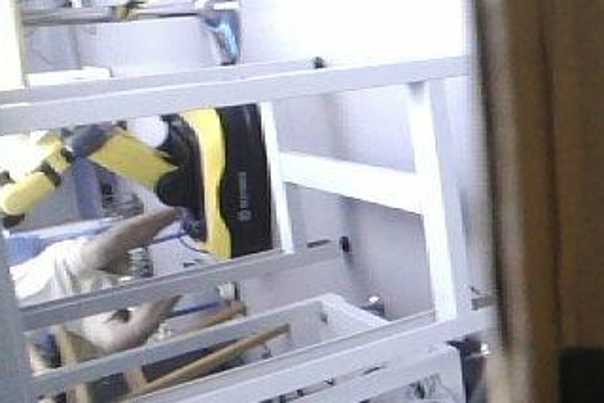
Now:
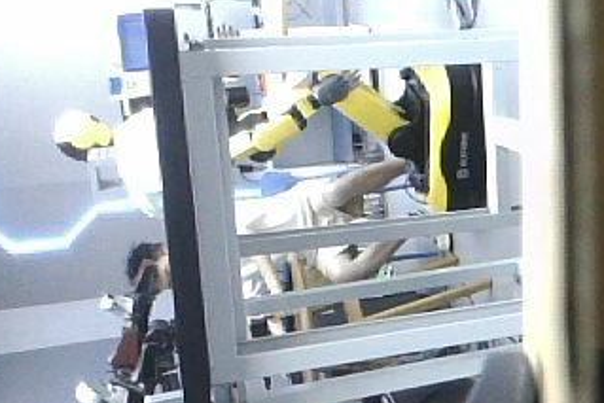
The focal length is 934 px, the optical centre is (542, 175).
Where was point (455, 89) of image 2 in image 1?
[228, 130]
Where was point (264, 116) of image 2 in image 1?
[6, 176]
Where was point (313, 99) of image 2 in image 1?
[66, 152]
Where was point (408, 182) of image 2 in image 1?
[181, 231]
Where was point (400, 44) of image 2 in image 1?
[191, 85]
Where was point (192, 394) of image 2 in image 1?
out of view
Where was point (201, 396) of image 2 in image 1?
out of view
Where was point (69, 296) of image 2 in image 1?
out of view
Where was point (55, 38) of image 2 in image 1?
out of view
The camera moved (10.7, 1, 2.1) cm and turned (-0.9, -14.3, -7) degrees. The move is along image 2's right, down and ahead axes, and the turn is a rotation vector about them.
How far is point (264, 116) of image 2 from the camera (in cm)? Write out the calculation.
Same point in image 1: (6, 176)
Lens distortion: too large to triangulate
Estimated depth ≈ 468.0 cm
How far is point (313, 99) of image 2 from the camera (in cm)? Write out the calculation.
Same point in image 1: (66, 152)
Lens distortion: too large to triangulate
Estimated depth ≈ 463.8 cm
